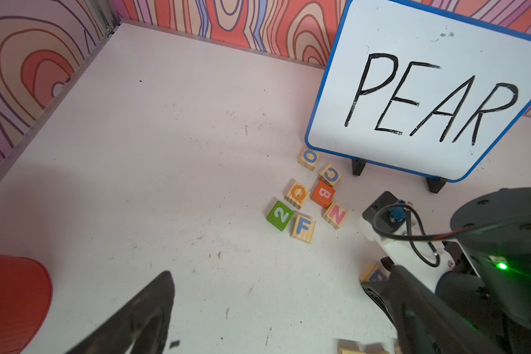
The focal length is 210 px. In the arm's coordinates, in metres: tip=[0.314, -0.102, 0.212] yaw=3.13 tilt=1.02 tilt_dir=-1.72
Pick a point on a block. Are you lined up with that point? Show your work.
Block: at (279, 217)
Where the gripper would land if lowered vertically: (241, 292)
Error right in the picture ≈ 0.047 m
Error up in the picture ≈ 0.088 m
Picture right, in the arm's axes = (cos(yaw), sin(yaw)) = (cos(3.13), sin(3.13)) = (-1.000, 0.012)
Picture up, in the arm's axes = (-sin(yaw), cos(yaw)) = (-0.012, -1.000)
Move = error right × picture right + error up × picture up = 0.047 × (-1.000, 0.012) + 0.088 × (-0.012, -1.000) = (-0.048, -0.087) m
Goal = tip + move = (0.314, -0.102) + (-0.048, -0.087) = (0.266, -0.189) m
Length of the move = √((-0.048)² + (-0.087)²) = 0.099 m
Lined up (within 0.02 m)? 0.099 ≥ 0.02, so no
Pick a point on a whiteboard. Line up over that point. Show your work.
Whiteboard: at (437, 54)
Where the gripper would land if lowered vertically: (241, 292)
Error right in the picture ≈ 0.227 m
Error up in the picture ≈ 0.253 m
Picture right, in the arm's axes = (cos(yaw), sin(yaw)) = (cos(3.13), sin(3.13)) = (-1.000, 0.012)
Picture up, in the arm's axes = (-sin(yaw), cos(yaw)) = (-0.012, -1.000)
Move = error right × picture right + error up × picture up = 0.227 × (-1.000, 0.012) + 0.253 × (-0.012, -1.000) = (-0.230, -0.250) m
Goal = tip + move = (0.314, -0.102) + (-0.230, -0.250) = (0.084, -0.352) m
Length of the move = √((-0.230)² + (-0.250)²) = 0.340 m
Lined up already (within 0.02 m)? 0.340 ≥ 0.02, so no
